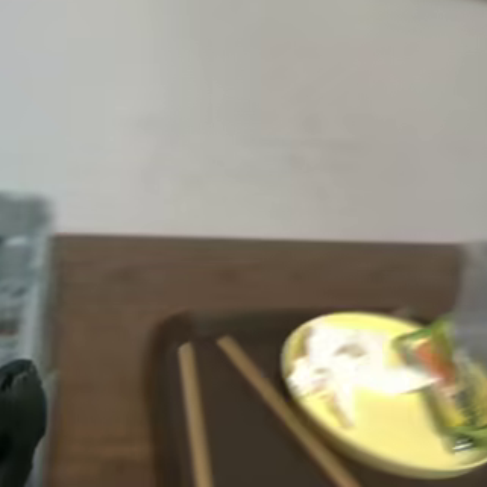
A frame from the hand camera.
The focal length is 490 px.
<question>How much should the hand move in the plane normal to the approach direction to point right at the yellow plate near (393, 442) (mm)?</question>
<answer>Move the gripper 96 mm right and 240 mm down.</answer>
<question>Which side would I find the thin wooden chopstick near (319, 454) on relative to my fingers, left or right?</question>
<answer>Right, judging by the image.</answer>
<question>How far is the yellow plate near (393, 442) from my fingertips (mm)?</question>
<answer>Looks like 317 mm.</answer>
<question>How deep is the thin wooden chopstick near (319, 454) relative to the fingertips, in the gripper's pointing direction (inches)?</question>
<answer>Around 6.5 in to go.</answer>
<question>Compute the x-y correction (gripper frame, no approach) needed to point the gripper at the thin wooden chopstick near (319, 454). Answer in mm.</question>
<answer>It's 38 mm right and 229 mm down.</answer>
